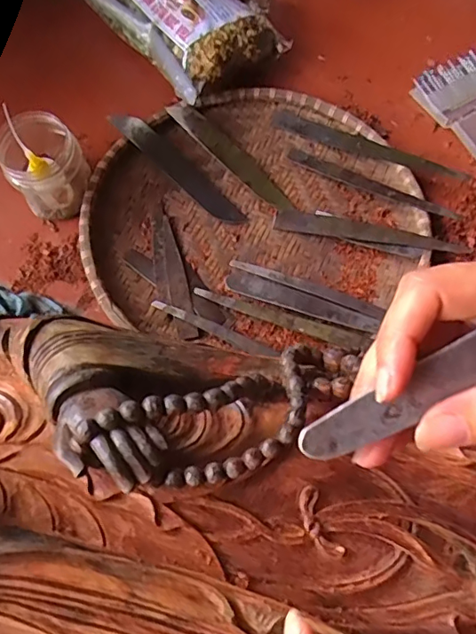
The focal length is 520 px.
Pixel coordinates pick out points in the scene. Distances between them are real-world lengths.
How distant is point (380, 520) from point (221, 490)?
0.249ft

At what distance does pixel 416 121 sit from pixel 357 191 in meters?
0.134

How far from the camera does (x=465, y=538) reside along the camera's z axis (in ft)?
0.805

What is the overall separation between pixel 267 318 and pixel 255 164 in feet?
0.622

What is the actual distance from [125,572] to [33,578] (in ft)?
0.112

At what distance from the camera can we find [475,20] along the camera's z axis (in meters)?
0.658

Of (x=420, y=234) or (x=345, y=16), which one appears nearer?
(x=420, y=234)

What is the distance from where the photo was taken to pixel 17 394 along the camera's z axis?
25.3 cm

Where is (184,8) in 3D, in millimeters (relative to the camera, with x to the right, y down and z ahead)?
(-60, -344, 578)

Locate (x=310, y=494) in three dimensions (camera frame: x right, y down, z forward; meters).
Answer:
(0.033, 0.082, 0.242)

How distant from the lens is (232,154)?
56.6 centimetres

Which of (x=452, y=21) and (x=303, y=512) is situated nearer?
(x=303, y=512)

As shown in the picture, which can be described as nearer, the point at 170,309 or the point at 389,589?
the point at 389,589

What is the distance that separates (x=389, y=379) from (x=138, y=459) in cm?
10.3

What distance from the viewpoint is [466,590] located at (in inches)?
9.67

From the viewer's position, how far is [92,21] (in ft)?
2.288

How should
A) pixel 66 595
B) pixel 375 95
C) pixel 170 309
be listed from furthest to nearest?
pixel 375 95
pixel 170 309
pixel 66 595

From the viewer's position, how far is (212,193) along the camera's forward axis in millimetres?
556

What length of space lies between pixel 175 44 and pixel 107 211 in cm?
20.5

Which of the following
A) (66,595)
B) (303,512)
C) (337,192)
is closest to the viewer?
(66,595)

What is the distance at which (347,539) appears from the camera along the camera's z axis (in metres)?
0.241

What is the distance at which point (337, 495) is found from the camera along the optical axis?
24.7 centimetres

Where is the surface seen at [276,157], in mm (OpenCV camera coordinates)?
(43, -177, 577)
